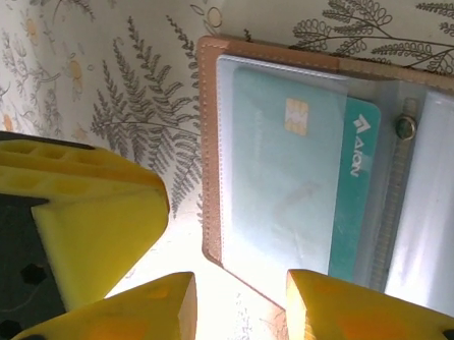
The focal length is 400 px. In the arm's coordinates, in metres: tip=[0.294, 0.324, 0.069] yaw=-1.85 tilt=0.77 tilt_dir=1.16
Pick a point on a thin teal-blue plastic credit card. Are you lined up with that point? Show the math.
Thin teal-blue plastic credit card: pixel (302, 137)
Where the gripper would land, going straight down: (337, 217)
Gap right in the image ≈ -0.014 m
Gap up in the image ≈ 0.023 m
Image right, in the arm's axes = (cos(yaw), sin(yaw)) = (cos(-1.85), sin(-1.85)) = (-0.276, -0.961)
Image up, in the arm's axes = (-sin(yaw), cos(yaw)) = (0.961, -0.276)
Move = gap right · image right + gap up · image up = -0.014 · (-0.276, -0.961) + 0.023 · (0.961, -0.276) = (0.026, 0.007) m
Goal = tip + move = (0.294, 0.324) + (0.026, 0.007) = (0.320, 0.331) m
Length of the move = √(0.026² + 0.007²) = 0.027 m
Lined up (within 0.02 m)? 0.027 ≥ 0.02, so no
